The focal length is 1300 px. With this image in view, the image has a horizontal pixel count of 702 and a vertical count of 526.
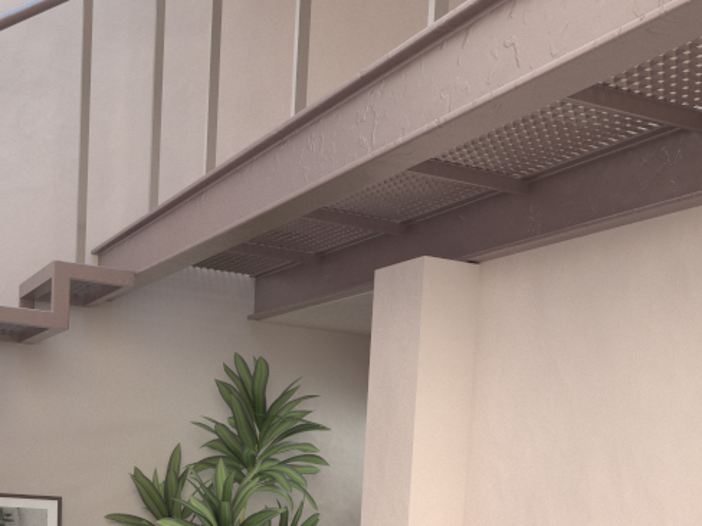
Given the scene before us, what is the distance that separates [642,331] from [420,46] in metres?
0.88

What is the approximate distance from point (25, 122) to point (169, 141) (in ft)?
1.94

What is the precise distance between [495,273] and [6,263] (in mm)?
2658

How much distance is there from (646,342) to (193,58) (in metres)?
3.57

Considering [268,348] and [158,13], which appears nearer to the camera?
[158,13]

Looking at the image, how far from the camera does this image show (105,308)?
6.05 metres

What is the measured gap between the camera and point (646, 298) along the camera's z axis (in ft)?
10.6

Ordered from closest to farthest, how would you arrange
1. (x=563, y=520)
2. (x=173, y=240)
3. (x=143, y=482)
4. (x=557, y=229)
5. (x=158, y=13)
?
(x=563, y=520) < (x=557, y=229) < (x=173, y=240) < (x=158, y=13) < (x=143, y=482)

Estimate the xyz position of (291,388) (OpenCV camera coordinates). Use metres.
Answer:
(-0.29, 0.58, 6.30)

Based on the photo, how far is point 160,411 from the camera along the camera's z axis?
6.07 metres

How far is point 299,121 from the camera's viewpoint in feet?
11.5

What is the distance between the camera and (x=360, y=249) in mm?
5078

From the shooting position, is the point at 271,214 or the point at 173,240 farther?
the point at 173,240

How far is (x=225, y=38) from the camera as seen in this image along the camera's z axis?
6.40 m

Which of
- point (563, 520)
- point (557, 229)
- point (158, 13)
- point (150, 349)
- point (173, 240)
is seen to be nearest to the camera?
point (563, 520)

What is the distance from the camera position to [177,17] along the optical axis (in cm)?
633

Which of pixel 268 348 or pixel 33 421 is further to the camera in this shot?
pixel 268 348

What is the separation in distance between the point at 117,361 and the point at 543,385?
2.84 meters

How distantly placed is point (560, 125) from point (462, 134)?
2.19 feet

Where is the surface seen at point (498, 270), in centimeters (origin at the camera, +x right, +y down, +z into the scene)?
(44, 2, 401)

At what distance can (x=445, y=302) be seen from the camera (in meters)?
4.08

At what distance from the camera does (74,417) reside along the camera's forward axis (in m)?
5.94

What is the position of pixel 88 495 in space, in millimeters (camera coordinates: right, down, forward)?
(-1162, 1011, 5912)
